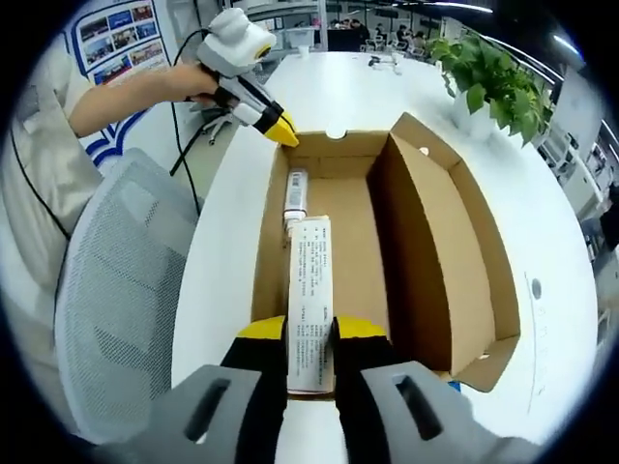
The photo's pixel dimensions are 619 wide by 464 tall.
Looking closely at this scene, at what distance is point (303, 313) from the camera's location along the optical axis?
0.114 m

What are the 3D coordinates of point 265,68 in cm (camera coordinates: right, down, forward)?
(-58.4, -210.1, 200.9)

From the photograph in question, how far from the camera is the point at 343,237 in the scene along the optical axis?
264 millimetres

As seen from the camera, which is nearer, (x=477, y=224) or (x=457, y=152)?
(x=477, y=224)

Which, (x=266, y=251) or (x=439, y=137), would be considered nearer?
(x=266, y=251)

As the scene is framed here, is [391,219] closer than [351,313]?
No

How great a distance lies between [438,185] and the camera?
232mm

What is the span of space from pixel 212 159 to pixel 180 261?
1691mm

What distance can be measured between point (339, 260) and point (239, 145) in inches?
13.11

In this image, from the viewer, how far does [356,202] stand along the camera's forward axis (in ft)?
0.959

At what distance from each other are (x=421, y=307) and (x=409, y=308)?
0.021 metres

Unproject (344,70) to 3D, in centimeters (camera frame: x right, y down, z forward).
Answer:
(15.7, -72.1, 71.0)

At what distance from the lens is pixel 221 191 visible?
12.99 inches

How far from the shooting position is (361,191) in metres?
0.303

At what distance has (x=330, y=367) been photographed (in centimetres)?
9.6

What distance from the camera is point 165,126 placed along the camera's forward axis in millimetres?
1377

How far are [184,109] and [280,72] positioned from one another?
152.0 cm

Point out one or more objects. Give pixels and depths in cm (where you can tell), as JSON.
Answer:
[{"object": "grey mesh chair", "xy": [117, 290]}, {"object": "open cardboard shoe box", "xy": [426, 251], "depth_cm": 16.8}, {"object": "small pale bottle", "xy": [294, 193], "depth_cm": 27.1}, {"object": "potted plant", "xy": [488, 77]}, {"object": "long white printed carton", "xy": [310, 290], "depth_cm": 12.1}]
